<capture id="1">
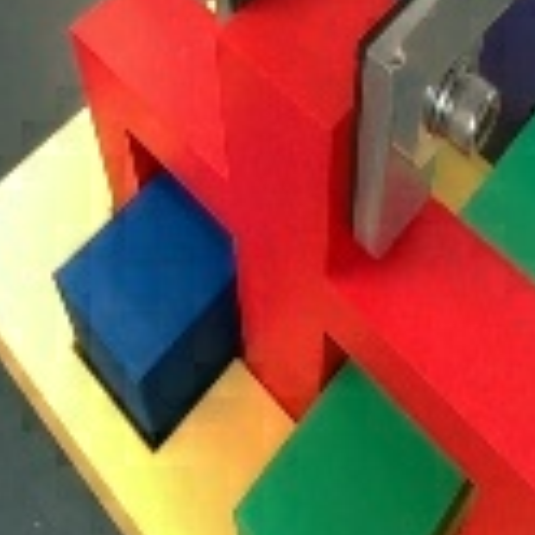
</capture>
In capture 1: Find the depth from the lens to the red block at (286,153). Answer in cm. 13.2
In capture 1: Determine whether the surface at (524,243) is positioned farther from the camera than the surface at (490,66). No
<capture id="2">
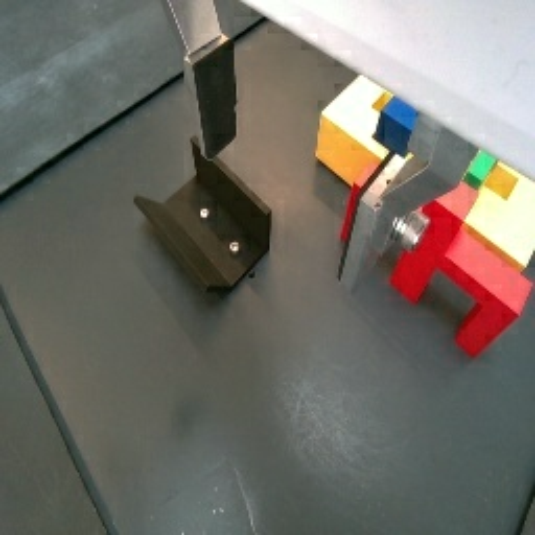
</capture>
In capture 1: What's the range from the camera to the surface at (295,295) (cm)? 15.8
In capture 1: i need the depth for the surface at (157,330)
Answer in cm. 17.8
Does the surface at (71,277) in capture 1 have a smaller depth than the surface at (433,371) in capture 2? Yes
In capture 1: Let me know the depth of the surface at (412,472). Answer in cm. 15.9
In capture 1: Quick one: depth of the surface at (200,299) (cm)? 18.2
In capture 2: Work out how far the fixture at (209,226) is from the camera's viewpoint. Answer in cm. 36.6
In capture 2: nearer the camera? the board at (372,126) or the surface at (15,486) surface at (15,486)
